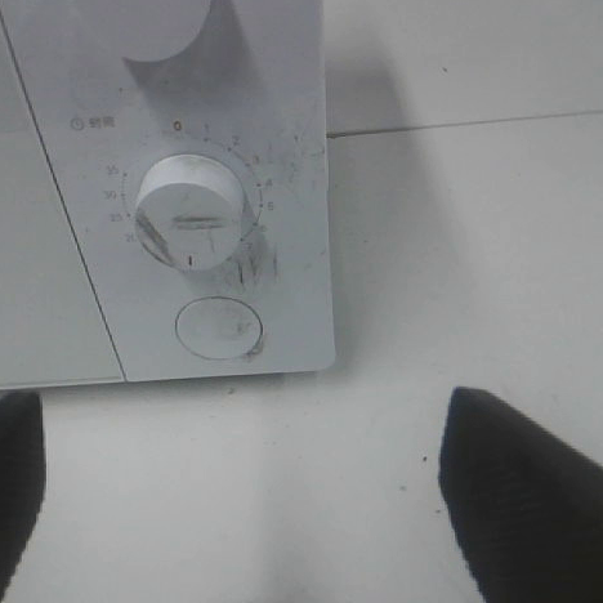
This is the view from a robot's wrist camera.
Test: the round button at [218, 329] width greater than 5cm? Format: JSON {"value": false}
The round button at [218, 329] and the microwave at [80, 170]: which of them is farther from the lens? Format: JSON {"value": "round button"}
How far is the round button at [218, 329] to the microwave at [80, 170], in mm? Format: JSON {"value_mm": 85}
